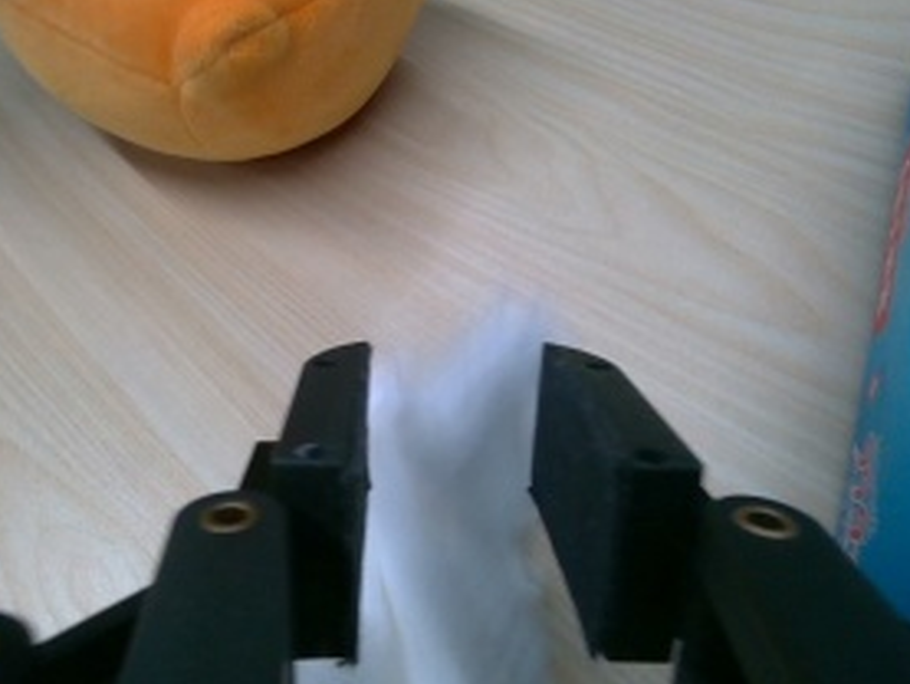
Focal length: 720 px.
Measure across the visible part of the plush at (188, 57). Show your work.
Physical span ≈ 11.5 cm
Opposite edges: (18, 57), (395, 57)
Span in pixels = 395 − 18 = 377 px
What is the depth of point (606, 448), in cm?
7.5
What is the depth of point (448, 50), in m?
0.262
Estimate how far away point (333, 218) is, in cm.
22.2
